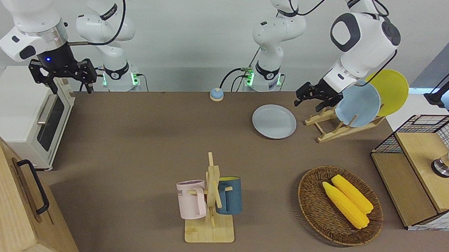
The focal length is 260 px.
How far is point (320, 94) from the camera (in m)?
0.883
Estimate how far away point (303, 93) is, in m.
0.891
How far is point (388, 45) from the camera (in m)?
0.680
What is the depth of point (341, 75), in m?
0.776
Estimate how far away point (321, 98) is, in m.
0.910
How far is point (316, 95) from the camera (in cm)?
88.7
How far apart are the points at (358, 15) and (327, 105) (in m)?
0.302
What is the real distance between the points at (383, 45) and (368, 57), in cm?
4.3
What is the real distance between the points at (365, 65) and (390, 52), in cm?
6.1
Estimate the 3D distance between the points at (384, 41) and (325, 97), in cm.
24.7
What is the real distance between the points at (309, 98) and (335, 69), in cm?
14.0
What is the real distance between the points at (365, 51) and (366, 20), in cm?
8.5
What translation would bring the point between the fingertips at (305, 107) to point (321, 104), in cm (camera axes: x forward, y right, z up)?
-1.1, 5.2, 1.0
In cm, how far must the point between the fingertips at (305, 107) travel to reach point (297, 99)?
6.1
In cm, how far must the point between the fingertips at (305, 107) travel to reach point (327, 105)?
7.1
